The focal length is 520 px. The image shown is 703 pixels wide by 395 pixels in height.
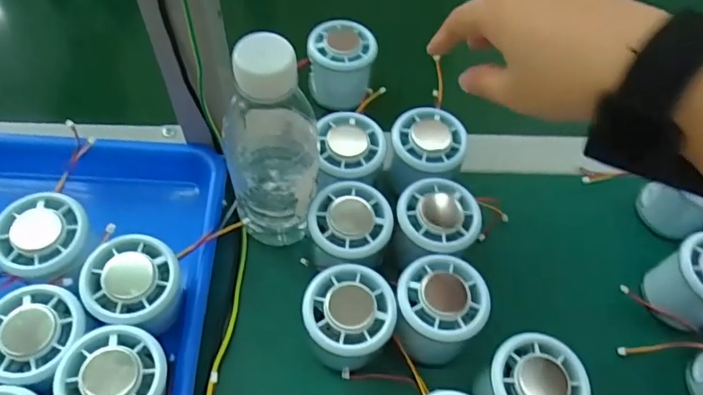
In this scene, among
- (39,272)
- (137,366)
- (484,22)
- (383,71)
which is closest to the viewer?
(484,22)

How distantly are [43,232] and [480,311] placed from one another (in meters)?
0.282

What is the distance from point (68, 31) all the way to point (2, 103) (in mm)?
236

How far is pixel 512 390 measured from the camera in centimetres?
30.8

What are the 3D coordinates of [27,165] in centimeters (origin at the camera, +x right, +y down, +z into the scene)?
(-30.6, -3.0, 49.0)

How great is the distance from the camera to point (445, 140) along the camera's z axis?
38.9cm

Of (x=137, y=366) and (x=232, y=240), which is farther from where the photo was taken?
(x=232, y=240)

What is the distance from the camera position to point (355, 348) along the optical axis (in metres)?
0.312

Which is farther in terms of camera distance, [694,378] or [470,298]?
[694,378]

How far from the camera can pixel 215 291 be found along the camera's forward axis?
379mm

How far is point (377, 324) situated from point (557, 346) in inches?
4.35

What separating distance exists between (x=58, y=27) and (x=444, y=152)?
1248 mm

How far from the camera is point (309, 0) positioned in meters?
0.759

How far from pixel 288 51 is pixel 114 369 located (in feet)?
0.658

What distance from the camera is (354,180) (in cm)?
36.9

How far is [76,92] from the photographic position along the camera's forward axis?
1.390 meters

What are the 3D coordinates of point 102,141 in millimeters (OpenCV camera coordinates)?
(-187, -42, 391)

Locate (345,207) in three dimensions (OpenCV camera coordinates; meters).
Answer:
(-0.004, 0.007, 0.352)

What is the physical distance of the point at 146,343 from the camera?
0.302m

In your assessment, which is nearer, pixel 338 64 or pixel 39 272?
pixel 39 272

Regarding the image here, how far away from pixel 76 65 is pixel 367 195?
4.184ft

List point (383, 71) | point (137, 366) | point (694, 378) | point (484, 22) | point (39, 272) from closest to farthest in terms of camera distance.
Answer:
point (484, 22) → point (137, 366) → point (39, 272) → point (694, 378) → point (383, 71)

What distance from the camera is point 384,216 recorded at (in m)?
0.356
